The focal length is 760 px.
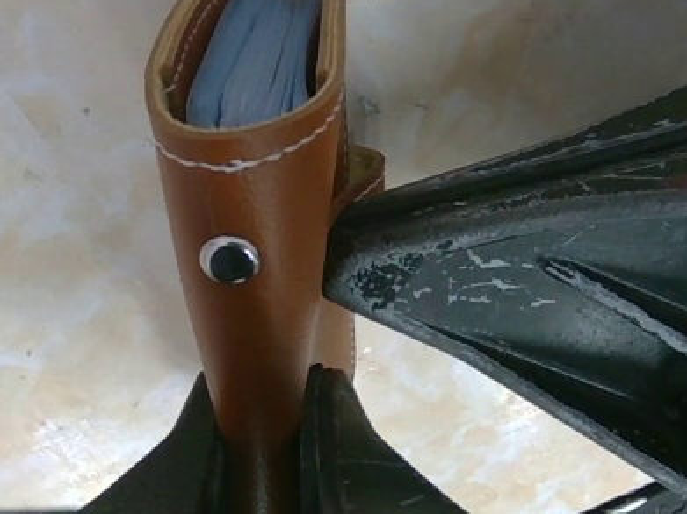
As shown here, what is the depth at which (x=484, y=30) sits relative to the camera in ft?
0.52

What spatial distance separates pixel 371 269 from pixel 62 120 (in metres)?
0.07

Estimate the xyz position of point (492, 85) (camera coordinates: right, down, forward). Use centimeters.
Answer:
(3.1, -3.6, 16.6)

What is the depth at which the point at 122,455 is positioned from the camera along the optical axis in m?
0.19

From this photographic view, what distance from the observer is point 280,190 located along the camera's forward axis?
0.274 ft

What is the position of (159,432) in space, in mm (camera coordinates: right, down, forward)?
(-48, 45, 190)

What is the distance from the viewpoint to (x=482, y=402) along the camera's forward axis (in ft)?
0.73

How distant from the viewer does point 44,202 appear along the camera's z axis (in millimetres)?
148

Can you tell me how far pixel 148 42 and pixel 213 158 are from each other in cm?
6.9

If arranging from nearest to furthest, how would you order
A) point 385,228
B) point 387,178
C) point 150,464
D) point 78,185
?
point 150,464 → point 385,228 → point 78,185 → point 387,178

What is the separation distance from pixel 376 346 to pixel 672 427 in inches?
2.94

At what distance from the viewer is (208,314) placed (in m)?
0.09

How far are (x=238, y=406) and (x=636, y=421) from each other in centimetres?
8.0

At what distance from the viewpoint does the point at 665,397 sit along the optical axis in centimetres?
14.5

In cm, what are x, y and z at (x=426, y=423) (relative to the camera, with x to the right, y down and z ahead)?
(2.3, 4.8, 22.0)

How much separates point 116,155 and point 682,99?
0.10 m

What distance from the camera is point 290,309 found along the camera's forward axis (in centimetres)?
9.4

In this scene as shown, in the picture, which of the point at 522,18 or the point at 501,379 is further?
the point at 522,18

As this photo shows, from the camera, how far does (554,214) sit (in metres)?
0.12

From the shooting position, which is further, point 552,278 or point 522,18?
point 522,18

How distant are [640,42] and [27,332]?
14.9cm

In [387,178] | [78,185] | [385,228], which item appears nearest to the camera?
[385,228]

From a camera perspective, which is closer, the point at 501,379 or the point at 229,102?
the point at 229,102
